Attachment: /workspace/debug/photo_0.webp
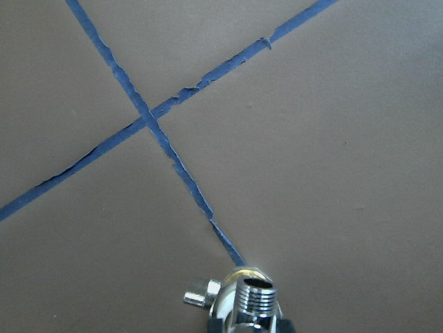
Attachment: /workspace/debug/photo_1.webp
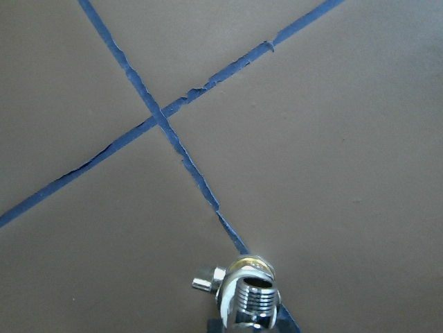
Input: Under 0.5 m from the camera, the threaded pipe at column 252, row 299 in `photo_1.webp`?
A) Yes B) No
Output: A
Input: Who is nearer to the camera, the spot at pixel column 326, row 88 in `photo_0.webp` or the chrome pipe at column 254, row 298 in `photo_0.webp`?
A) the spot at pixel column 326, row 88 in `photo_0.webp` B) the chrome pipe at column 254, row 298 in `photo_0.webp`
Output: B
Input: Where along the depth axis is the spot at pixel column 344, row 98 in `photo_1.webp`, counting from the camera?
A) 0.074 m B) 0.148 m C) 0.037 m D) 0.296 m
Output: D
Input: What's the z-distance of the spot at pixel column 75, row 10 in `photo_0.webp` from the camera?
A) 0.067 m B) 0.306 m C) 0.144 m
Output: B
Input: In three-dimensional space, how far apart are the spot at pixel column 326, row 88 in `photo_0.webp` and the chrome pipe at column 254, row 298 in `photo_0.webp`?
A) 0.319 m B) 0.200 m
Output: B
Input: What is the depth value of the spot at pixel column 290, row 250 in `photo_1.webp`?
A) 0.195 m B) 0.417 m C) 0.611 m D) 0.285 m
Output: D
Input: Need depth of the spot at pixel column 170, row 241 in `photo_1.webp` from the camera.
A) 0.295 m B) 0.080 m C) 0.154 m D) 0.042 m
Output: A
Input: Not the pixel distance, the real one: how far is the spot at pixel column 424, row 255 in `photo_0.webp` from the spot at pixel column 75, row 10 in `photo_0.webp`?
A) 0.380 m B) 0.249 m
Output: A
